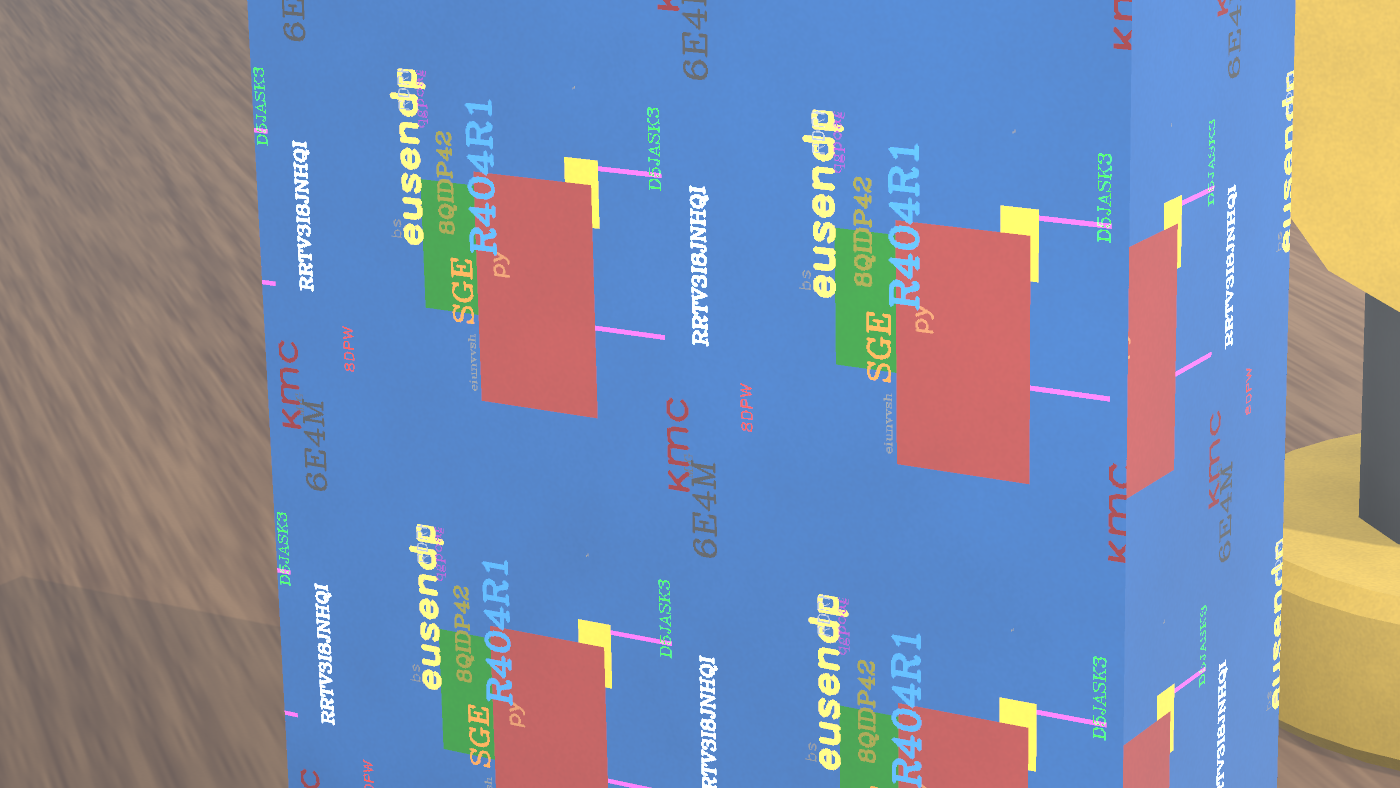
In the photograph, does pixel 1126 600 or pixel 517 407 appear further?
pixel 517 407

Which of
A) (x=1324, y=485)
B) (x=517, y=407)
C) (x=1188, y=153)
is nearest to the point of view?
(x=1188, y=153)

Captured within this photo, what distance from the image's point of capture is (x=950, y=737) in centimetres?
57.9

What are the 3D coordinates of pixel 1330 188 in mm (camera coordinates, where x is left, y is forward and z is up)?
(-118, 700, 38)

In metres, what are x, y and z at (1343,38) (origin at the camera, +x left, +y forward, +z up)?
(-0.119, 0.692, 0.066)

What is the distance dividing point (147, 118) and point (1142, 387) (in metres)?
0.85

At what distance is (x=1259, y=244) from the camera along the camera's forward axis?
1.917ft

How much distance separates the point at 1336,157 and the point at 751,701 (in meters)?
0.18

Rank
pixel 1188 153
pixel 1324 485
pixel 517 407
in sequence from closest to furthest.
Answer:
pixel 1188 153 < pixel 517 407 < pixel 1324 485

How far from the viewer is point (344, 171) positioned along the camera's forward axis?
61.5 cm

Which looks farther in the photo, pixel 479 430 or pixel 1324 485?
pixel 1324 485

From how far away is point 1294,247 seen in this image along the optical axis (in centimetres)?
112.9

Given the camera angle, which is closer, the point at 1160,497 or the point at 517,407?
the point at 1160,497

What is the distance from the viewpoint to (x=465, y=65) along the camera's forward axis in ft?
1.96

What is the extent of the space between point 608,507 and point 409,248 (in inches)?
2.13

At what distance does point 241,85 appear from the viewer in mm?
1412

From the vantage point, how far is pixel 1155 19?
54.1 cm

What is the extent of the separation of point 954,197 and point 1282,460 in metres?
0.08

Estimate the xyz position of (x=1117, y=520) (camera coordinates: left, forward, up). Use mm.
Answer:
(-62, 555, -19)

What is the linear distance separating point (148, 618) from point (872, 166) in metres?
0.31

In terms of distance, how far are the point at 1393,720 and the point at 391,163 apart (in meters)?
0.23

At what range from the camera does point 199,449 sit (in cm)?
94.4

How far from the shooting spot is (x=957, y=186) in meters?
0.56
